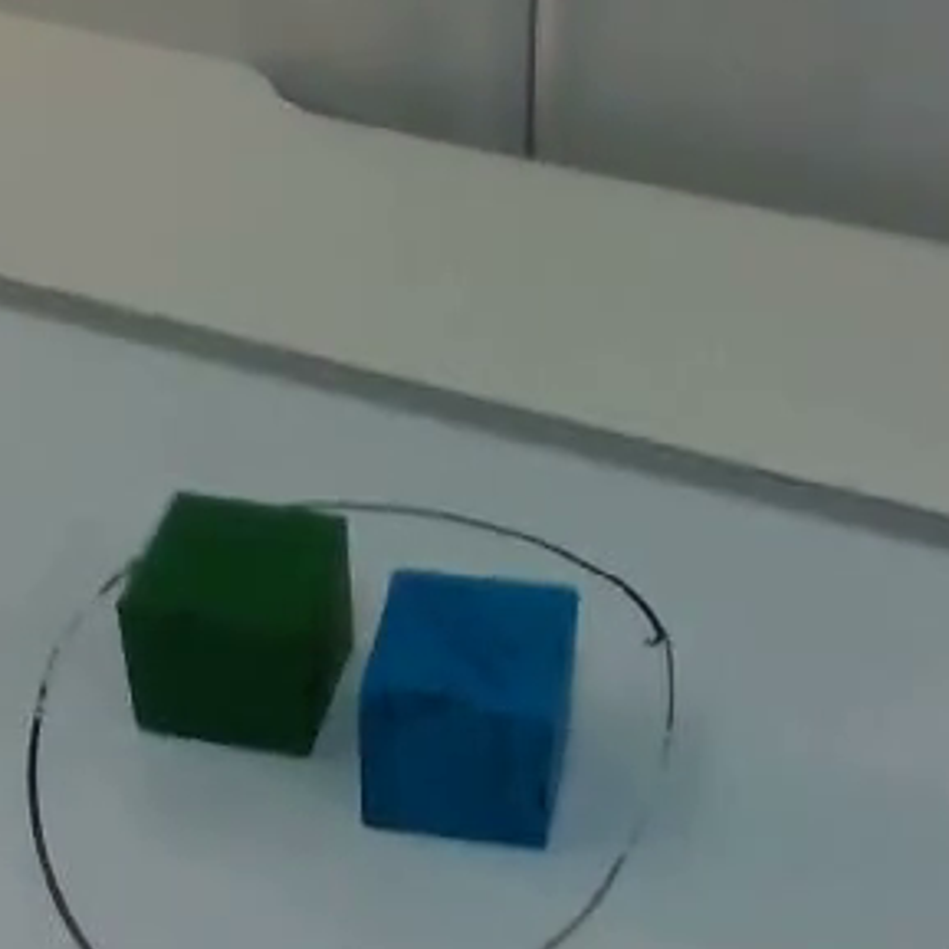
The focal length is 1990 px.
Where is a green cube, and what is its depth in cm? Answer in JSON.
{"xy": [238, 592], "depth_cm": 52.1}
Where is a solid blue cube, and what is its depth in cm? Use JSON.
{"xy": [464, 697], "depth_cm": 48.6}
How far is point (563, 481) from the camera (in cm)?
63.4
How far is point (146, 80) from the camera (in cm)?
84.4
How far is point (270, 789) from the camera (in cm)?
53.8
